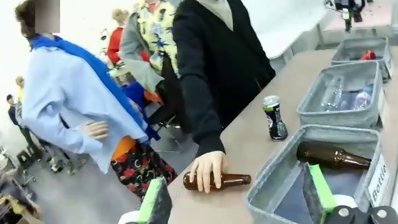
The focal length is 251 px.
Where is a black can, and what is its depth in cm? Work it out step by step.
Location: (274, 117)
Endpoints: (269, 95), (280, 140)
Size in pixels = sqrt((280 - 269)^2 + (140 - 95)^2) = 46 px
Physical size ≈ 13.8 cm
Depth = focal length * physical size / size in pixels = 251 * 13.8 / 46 = 75.3 cm
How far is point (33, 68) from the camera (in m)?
0.743
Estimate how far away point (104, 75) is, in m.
0.973
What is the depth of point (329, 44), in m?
3.175
